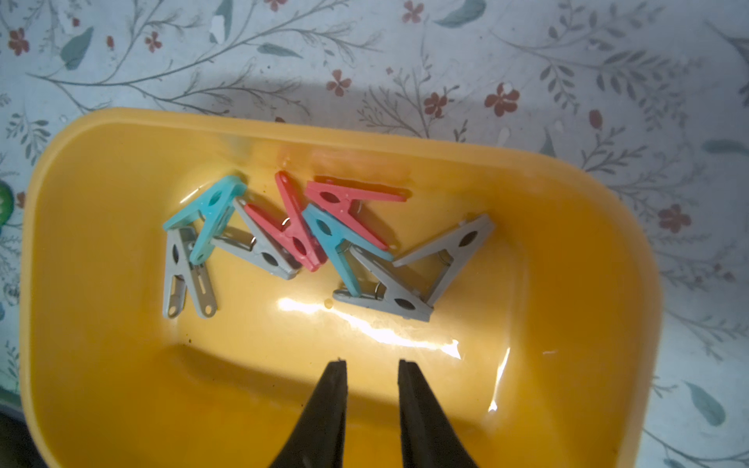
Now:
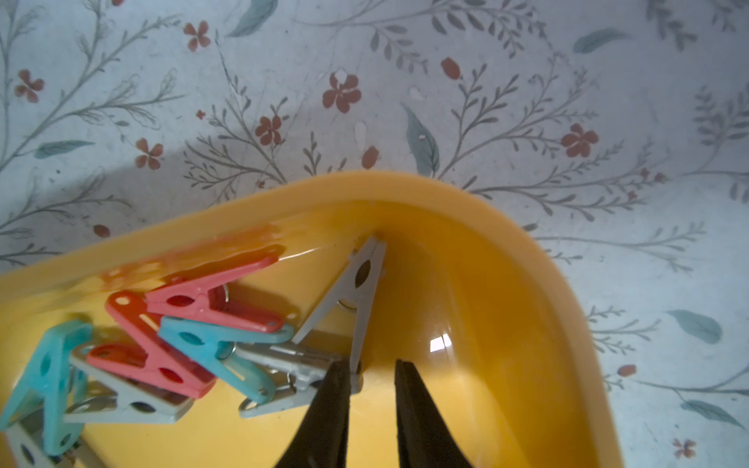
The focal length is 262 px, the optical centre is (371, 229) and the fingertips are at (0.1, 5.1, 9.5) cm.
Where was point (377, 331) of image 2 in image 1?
[452, 288]
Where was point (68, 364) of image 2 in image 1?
[230, 205]
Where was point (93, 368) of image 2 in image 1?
[247, 215]
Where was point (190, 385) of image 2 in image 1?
[310, 259]
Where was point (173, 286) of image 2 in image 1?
[327, 185]
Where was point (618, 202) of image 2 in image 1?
[684, 280]
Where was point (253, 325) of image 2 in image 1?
[372, 238]
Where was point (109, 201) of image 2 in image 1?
[295, 104]
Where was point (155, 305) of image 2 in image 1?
[310, 191]
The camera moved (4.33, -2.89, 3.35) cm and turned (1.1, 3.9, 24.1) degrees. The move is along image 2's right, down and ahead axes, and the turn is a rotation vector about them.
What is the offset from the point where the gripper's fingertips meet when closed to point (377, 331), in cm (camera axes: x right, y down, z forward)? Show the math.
Same point in image 1: (452, 288)
Lens distortion: small
Without the rotation = (452, 288) rotated by (-1.1, -3.9, -24.1) degrees = (451, 258)
Parallax in x = 451 − 377 = 74 px
Pixels from centre = 451 − 371 = 80 px
Depth = (focal length × move right − pixels from centre × move ahead) ÷ parallax = (262 × 4.33 − 80 × 3.35) ÷ 74 = (1134.46 − 268) ÷ 74 = 866.46 ÷ 74 = 11.7 cm
Right of the camera ≈ 0.3 cm
Down from the camera ≈ 4.2 cm
Offset = (right, down, depth) − fingertips = (0.3, 4.2, 11.7) − (0.1, 5.1, 9.5) = (0.2, -0.9, 2.2) cm
Between the fingers? no
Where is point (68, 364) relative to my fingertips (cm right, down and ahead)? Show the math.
Same point in image 1: (230, 205)
Lens distortion: small
Without the rotation = (230, 205) rotated by (-1.1, -3.9, -24.1) degrees = (210, 275)
Parallax in x = 210 − 68 = 142 px
Pixels from centre = 210 − 371 = -161 px
Depth = (focal length × move right − pixels from centre × move ahead) ÷ parallax = (262 × 4.33 − (-161) × 3.35) ÷ 142 = (1134.46 − (-539.35)) ÷ 142 = 1673.81 ÷ 142 = 11.8 cm
Right of the camera ≈ -13.7 cm
Down from the camera ≈ 5.7 cm
Offset = (right, down, depth) − fingertips = (-13.7, 5.7, 11.8) − (0.1, 5.1, 9.5) = (-13.8, 0.6, 2.3) cm
Between the fingers? no
